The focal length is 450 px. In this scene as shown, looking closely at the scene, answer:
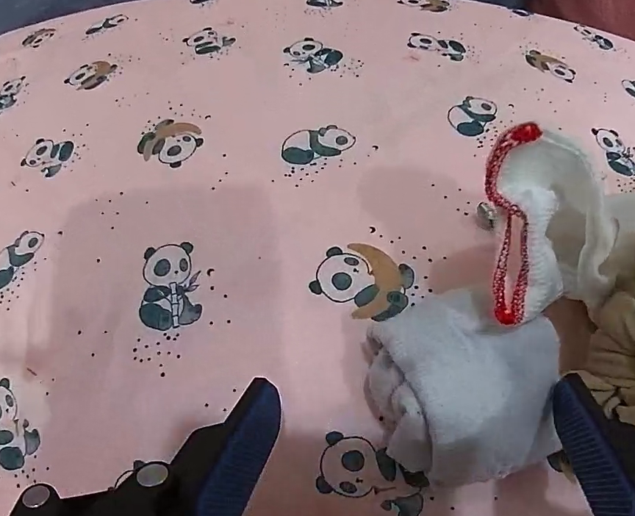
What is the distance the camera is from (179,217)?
0.178 metres

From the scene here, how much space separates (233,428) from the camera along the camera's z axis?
3.67 inches

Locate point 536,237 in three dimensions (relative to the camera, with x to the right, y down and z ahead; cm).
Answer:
(5.5, -0.5, 10.4)

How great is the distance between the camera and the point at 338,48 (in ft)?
0.776

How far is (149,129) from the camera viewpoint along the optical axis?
8.16 inches

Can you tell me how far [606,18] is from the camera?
40.2 cm

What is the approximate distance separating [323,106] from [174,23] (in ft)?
0.470

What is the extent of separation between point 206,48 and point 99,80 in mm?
68

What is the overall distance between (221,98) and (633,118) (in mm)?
238

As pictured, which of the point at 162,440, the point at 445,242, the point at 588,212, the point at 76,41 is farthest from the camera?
the point at 76,41

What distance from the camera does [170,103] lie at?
0.711ft

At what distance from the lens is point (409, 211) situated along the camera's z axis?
0.176 m

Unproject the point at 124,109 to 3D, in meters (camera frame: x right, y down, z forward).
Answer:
(-0.106, -0.077, 0.218)

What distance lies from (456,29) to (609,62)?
4.62 inches

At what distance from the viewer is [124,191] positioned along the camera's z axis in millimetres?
187

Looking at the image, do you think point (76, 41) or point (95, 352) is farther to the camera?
point (76, 41)

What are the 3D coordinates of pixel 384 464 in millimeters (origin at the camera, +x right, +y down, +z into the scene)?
(18, 63, 128)

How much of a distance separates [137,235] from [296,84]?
10.9 cm

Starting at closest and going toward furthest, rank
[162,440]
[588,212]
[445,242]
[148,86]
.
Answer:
[588,212] → [162,440] → [445,242] → [148,86]

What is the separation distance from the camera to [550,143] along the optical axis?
0.323ft

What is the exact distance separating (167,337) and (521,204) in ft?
0.396

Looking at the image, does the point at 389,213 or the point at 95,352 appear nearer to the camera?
the point at 95,352
